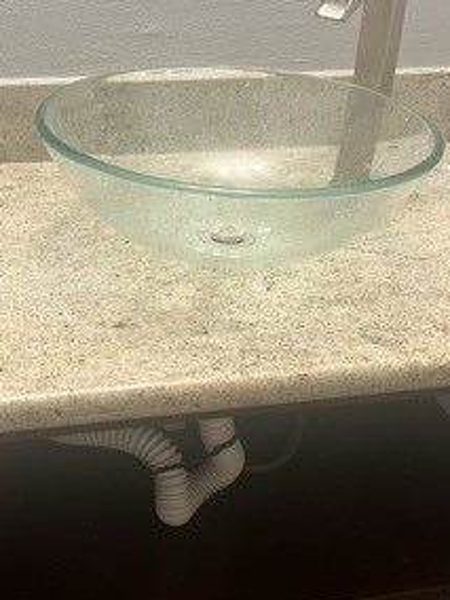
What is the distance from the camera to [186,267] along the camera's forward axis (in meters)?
1.00

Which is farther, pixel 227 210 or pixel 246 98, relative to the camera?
pixel 246 98

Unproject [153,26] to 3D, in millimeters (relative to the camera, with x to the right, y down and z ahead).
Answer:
(-87, -323, 1185)

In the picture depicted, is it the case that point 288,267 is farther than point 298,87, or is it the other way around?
point 298,87

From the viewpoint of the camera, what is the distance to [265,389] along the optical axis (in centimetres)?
82

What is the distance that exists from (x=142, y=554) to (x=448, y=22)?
77 centimetres

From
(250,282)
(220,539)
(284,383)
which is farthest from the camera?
(220,539)

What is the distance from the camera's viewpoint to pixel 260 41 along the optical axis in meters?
1.24

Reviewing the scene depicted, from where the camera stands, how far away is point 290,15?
123 cm

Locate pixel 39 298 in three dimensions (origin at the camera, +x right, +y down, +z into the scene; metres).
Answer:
(-0.18, 0.00, 0.92)

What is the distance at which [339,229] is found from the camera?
957 mm

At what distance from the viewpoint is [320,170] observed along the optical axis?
121 cm

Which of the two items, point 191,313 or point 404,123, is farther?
point 404,123

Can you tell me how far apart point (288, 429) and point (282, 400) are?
1.74 ft

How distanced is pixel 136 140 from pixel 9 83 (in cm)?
16

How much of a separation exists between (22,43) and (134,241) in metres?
0.31

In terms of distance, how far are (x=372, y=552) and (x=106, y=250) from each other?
503mm

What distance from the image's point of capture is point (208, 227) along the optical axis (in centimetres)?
95

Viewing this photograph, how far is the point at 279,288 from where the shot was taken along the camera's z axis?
969 millimetres

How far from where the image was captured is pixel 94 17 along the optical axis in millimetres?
1163

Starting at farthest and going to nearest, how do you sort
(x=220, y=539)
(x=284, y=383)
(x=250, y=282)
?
(x=220, y=539), (x=250, y=282), (x=284, y=383)

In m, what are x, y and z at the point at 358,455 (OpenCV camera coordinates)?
(0.18, 0.21, 1.33)

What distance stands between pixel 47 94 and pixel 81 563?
56 cm
